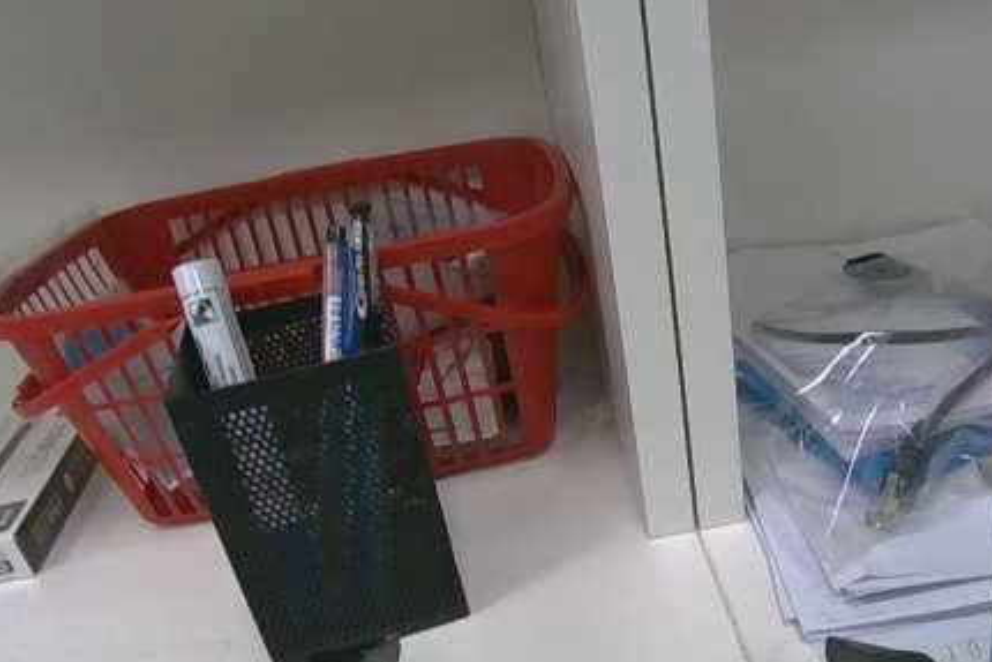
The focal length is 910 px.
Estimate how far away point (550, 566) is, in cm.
35.0
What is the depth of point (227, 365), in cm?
30.8
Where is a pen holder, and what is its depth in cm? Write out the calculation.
Pixel: (321, 497)
Edge pixels: (208, 506), (423, 445)
Size in the image = √((423 - 208)² + (506 - 445)²) = 223 px
Physical size ≈ 7.0 cm
Distance = focal length · physical size / size in the image = 910 · 7.0 / 223 = 28.6 cm
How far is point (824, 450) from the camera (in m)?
0.34
